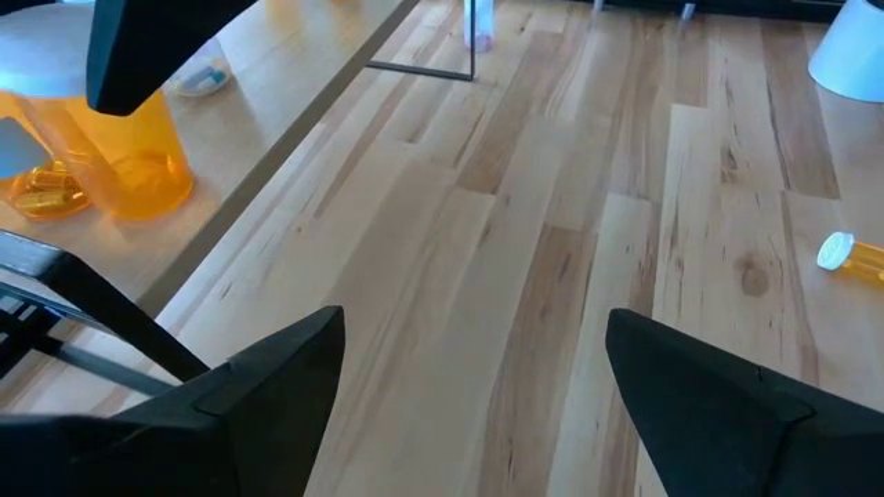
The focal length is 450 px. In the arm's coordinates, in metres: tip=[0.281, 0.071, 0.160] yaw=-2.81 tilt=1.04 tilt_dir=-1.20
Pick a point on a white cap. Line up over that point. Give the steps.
White cap: at (836, 247)
Where the gripper would land: (485, 492)
Gap right in the image: about 0.255 m
Gap up in the image: about 0.146 m
Image right, in the arm's axes = (cos(yaw), sin(yaw)) = (cos(-2.81), sin(-2.81)) = (-0.946, -0.326)
Image up, in the arm's axes = (-sin(yaw), cos(yaw)) = (0.326, -0.946)
Move = gap right * image right + gap up * image up = 0.255 * (-0.946, -0.326) + 0.146 * (0.326, -0.946) = (-0.194, -0.221) m
Target = tip + move = (0.281, 0.071) + (-0.194, -0.221) = (0.087, -0.150) m
Distance to move = sqrt((-0.194)^2 + (-0.221)^2) = 0.294 m
Lined up already (within 0.02 m)? 0.294 >= 0.02, so no
